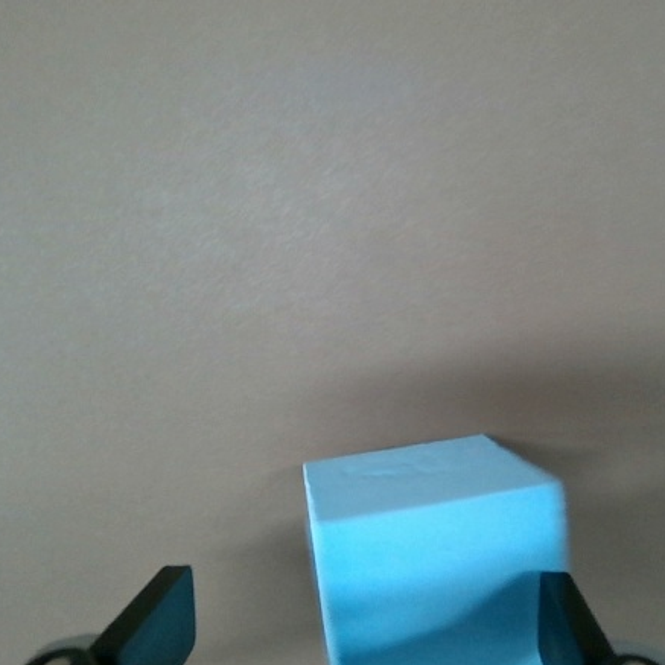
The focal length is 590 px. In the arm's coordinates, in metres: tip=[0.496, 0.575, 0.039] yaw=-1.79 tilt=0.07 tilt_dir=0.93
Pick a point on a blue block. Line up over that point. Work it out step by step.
Blue block: at (431, 586)
Where the gripper would land: (371, 581)
Error right in the image ≈ 0.017 m
Error up in the image ≈ 0.009 m
Image right, in the arm's axes = (cos(yaw), sin(yaw)) = (cos(-1.79), sin(-1.79)) = (-0.217, -0.976)
Image up, in the arm's axes = (-sin(yaw), cos(yaw)) = (0.976, -0.217)
Move = error right * image right + error up * image up = 0.017 * (-0.217, -0.976) + 0.009 * (0.976, -0.217) = (0.005, -0.019) m
New position = tip + move = (0.496, 0.575) + (0.005, -0.019) = (0.501, 0.556) m
Length of the move = sqrt(0.005^2 + (-0.019)^2) = 0.01965 m
Already lined up (within 0.02 m)? 0.01965 < 0.02, so yes
